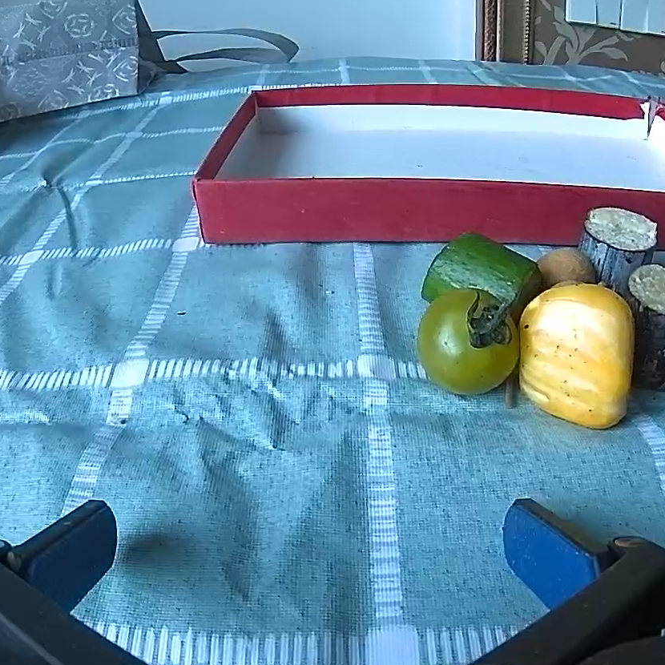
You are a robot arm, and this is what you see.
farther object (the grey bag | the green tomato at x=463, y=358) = grey bag
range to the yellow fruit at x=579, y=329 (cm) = 17.1
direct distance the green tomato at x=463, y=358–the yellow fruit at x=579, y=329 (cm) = 3.8
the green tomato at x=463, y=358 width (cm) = 3.2
